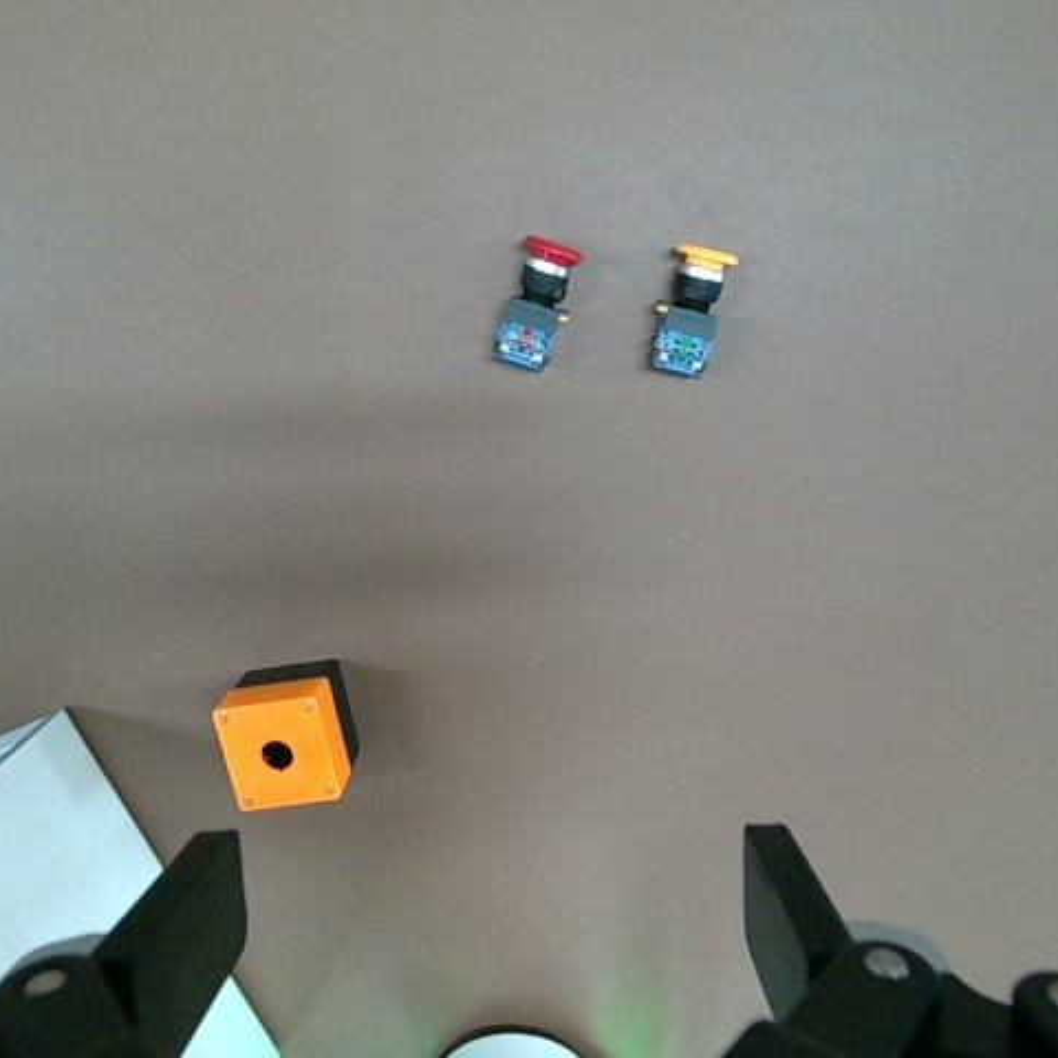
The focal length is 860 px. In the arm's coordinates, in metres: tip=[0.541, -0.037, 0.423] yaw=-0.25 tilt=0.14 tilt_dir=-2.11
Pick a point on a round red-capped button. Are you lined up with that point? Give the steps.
Round red-capped button: pixel (560, 254)
Going straight down, the gripper lands at: (551, 463)
Error right in the image ≈ 0.007 m
Error up in the image ≈ 0.133 m
Image right, in the arm's axes = (cos(yaw), sin(yaw)) = (cos(-0.25), sin(-0.25)) = (0.969, -0.247)
Image up, in the arm's axes = (-sin(yaw), cos(yaw)) = (0.247, 0.969)
Move = error right × image right + error up × image up = 0.007 × (0.969, -0.247) + 0.133 × (0.247, 0.969) = (0.040, 0.127) m
Target = tip + move = (0.541, -0.037) + (0.040, 0.127) = (0.581, 0.090) m
Distance to move = √(0.040² + 0.127²) = 0.133 m
Lined up (within 0.02 m)? 0.133 ≥ 0.02, so no
